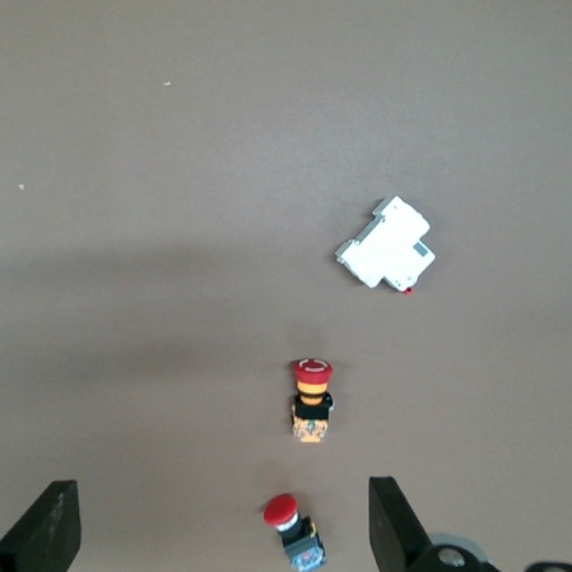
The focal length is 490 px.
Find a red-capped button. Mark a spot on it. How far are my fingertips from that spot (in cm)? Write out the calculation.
Where the fingertips would meet: pixel (223, 487), depth: about 16.4 cm
Red-capped button: pixel (283, 506), depth: about 51.2 cm
Ahead = object depth - fingertip depth = 51.2 - 16.4 = 34.8 cm
Right of the fingertips: about 3.9 cm
Down from the fingertips: about 14.7 cm
Straight-line distance = sqrt(ahead^2 + right^2 + down^2) = sqrt(34.8^2 + 3.9^2 + 14.7^2) = 38.0 cm
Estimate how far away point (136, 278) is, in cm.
48.0
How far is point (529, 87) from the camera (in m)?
0.451
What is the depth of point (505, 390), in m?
0.509
